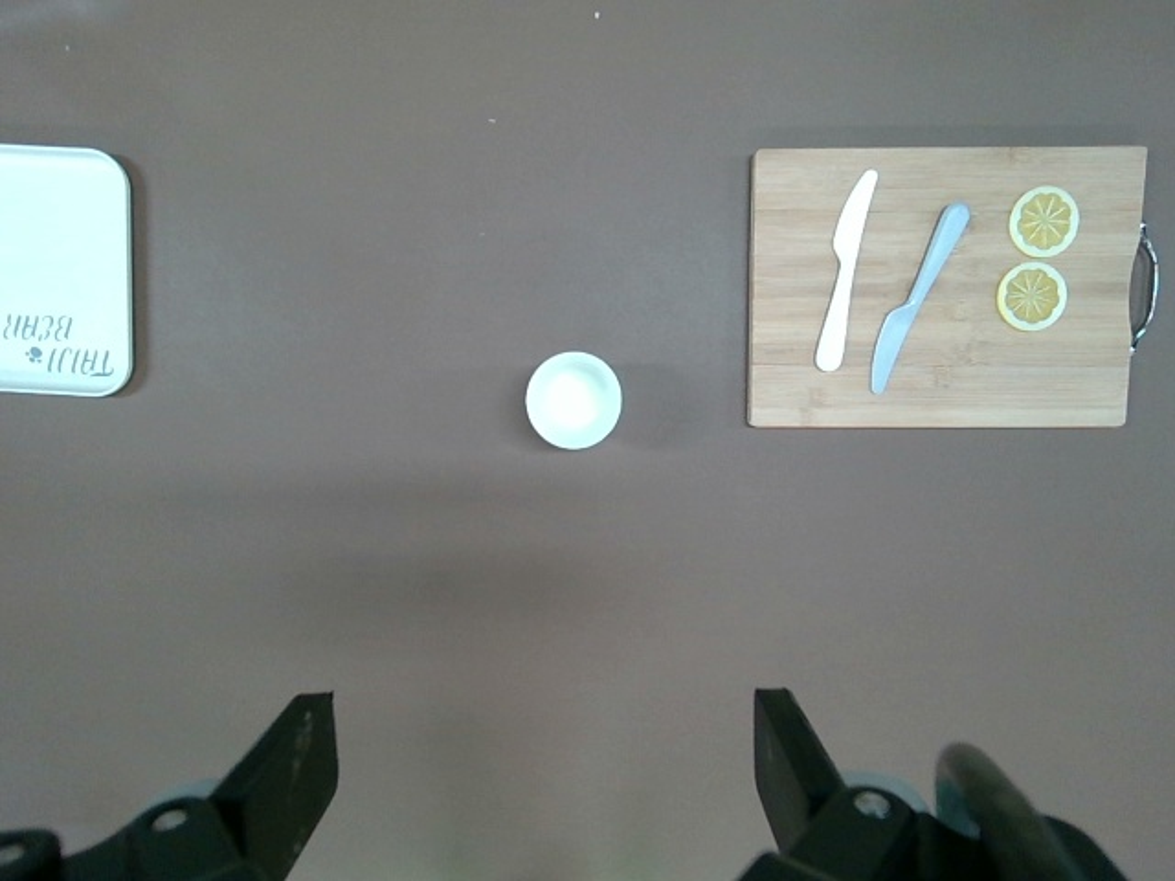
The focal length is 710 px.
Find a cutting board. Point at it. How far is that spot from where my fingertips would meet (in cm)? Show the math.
Where the fingertips would meet: pixel (544, 702), depth ≈ 16.4 cm
Cutting board: pixel (968, 368), depth ≈ 62.5 cm
Ahead = object depth − fingertip depth = 62.5 − 16.4 = 46.1 cm
Right of the fingertips ≈ 34.5 cm
Down from the fingertips ≈ -12.7 cm
Total distance = √(ahead² + right² + down²) = √(46.1² + 34.5² + (-12.7)²) = 59.0 cm
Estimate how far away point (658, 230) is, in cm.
63.0
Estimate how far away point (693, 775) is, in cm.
68.3
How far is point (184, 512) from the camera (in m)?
0.669
